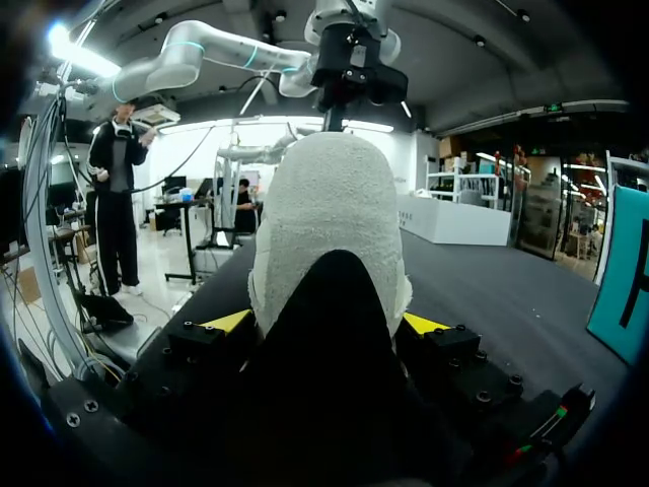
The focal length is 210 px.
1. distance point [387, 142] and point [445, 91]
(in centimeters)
It's about 196.4 centimeters.
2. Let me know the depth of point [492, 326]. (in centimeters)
13.6 centimeters from the camera.
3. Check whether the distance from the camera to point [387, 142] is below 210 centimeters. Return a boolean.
false
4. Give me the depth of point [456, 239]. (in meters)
I'd estimate 0.448 meters.
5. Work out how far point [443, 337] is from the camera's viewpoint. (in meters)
Looks like 0.068 meters.
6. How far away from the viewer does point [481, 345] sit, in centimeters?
11.5 centimeters or so.
